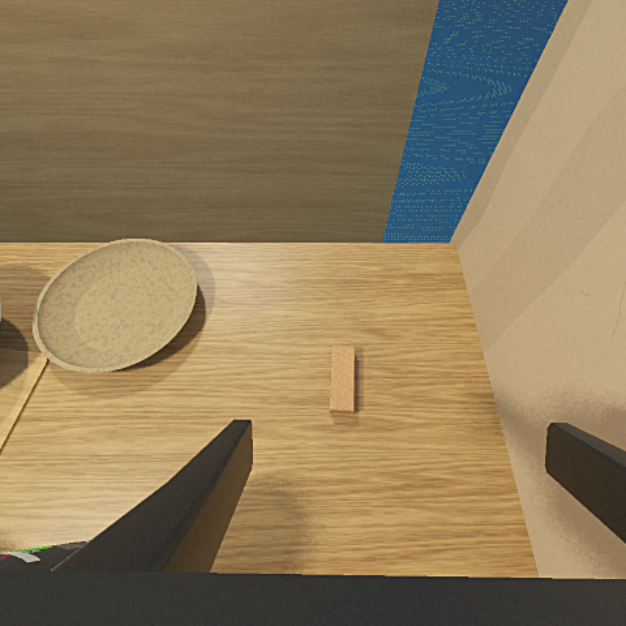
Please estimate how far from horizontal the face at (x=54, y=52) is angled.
~90°
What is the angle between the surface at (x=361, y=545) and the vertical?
~90°
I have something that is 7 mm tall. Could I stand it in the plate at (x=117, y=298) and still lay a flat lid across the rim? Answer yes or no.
Yes
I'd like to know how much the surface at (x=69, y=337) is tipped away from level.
~28°
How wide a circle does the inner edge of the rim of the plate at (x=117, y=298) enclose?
~128 mm
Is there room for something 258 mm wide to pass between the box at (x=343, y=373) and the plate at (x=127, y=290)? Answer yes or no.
No
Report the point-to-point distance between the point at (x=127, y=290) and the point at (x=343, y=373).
~217 mm
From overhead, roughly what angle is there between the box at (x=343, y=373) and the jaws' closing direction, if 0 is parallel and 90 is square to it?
~88°
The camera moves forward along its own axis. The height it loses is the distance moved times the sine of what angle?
~61°
